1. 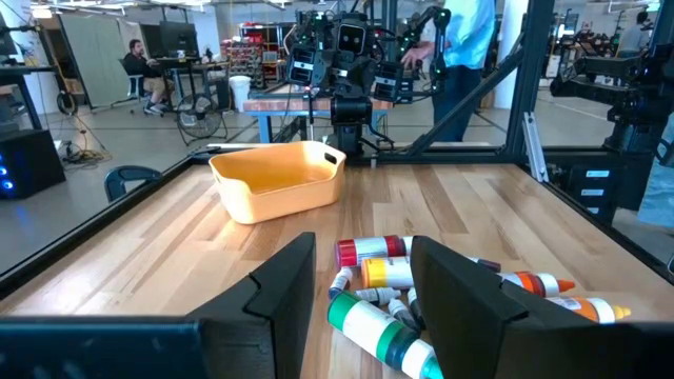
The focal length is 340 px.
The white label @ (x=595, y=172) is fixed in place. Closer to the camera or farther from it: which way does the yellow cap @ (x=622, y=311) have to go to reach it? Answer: farther
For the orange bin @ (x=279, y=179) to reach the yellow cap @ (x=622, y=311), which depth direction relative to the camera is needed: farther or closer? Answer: closer
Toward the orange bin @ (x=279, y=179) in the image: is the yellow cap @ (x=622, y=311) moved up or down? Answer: up
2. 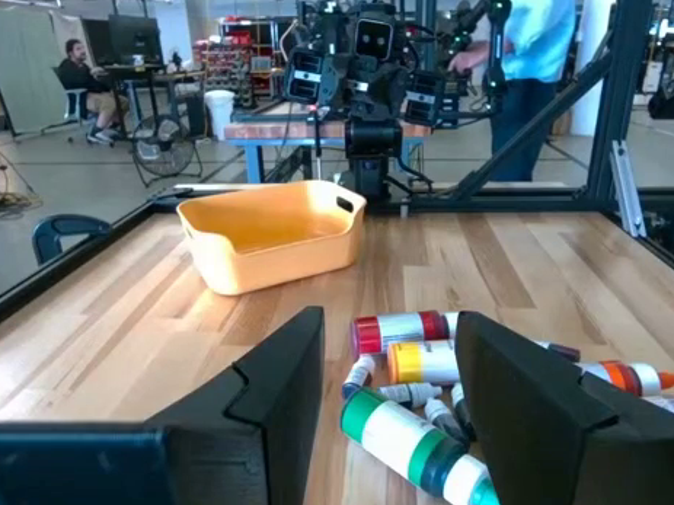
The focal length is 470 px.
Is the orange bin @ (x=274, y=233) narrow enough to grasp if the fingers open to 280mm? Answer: yes
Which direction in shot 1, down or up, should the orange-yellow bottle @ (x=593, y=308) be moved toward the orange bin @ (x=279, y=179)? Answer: up
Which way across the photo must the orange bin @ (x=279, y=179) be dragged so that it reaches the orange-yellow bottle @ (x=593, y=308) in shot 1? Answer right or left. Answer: right
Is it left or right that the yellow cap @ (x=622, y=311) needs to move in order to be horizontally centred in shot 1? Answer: left
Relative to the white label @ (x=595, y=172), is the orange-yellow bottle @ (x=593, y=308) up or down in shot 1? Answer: down
